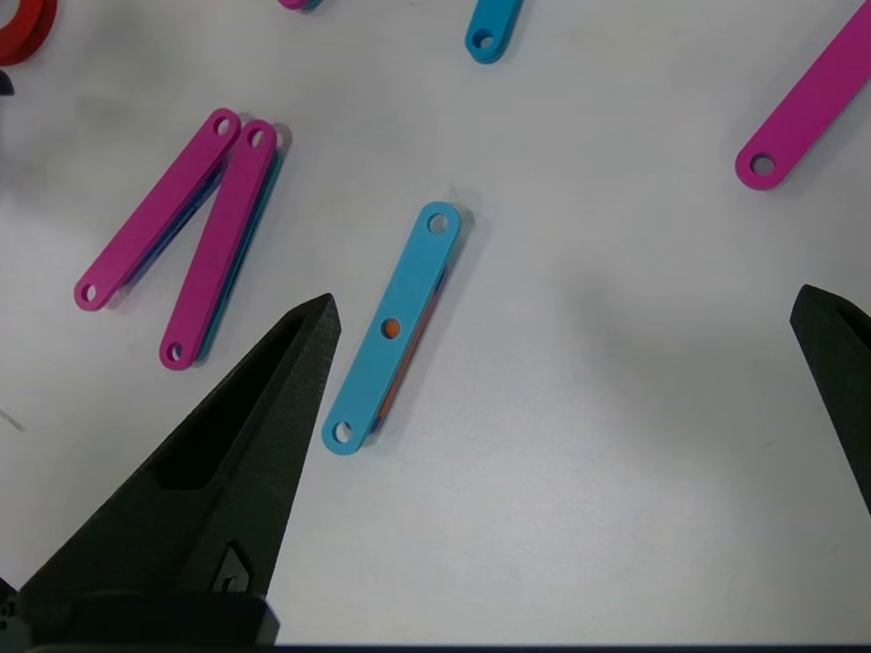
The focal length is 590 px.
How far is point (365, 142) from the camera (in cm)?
28.3
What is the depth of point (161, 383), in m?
0.30
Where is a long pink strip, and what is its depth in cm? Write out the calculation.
Position in the image: (139, 237)
Edges: (81, 308), (235, 115)
Size in the image = sqrt((235 - 81)^2 + (308 - 115)^2) = 247 px
True size ≈ 12.8 cm
Depth = focal length * true size / size in the image = 590 * 12.8 / 247 = 30.6 cm
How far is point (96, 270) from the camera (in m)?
0.30
